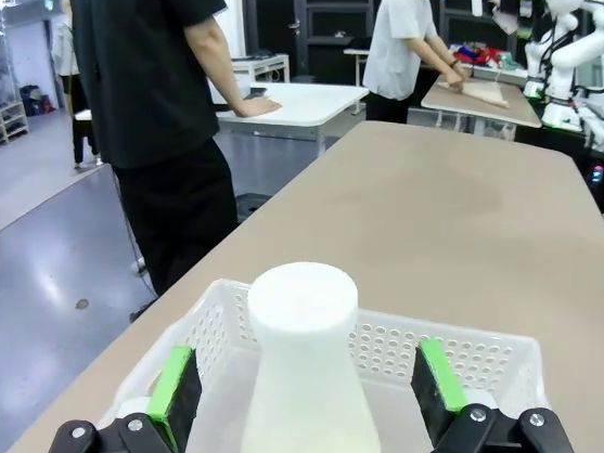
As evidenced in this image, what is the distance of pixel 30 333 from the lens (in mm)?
1570

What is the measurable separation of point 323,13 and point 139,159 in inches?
183.79

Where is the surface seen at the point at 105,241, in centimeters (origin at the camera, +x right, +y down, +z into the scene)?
(-125.6, 8.4, 229.8)

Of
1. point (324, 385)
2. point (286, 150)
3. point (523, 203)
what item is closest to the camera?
point (324, 385)

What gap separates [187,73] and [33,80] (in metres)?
7.27

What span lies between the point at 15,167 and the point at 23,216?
1.76 metres

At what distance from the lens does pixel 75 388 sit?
1.040ft

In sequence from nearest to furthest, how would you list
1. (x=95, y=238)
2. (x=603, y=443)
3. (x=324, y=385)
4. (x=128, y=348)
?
(x=324, y=385) < (x=603, y=443) < (x=128, y=348) < (x=95, y=238)

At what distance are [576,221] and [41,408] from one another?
180.6 cm

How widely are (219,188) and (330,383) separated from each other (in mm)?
1081

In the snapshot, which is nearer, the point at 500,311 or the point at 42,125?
the point at 500,311

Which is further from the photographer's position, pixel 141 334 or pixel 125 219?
pixel 125 219

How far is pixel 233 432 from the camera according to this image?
11.35 inches

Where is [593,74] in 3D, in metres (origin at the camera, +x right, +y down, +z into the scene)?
(2.049, -1.108, 2.076)

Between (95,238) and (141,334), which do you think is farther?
(95,238)

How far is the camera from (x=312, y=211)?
61.1cm

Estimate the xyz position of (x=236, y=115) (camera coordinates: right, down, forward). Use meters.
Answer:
(-0.198, -0.340, 1.156)

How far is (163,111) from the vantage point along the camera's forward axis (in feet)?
3.15

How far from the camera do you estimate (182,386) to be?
115mm

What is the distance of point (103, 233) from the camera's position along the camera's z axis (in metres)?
2.38

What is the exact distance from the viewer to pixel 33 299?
5.899ft

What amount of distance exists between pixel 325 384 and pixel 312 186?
1.787 feet

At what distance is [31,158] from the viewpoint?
13.349ft
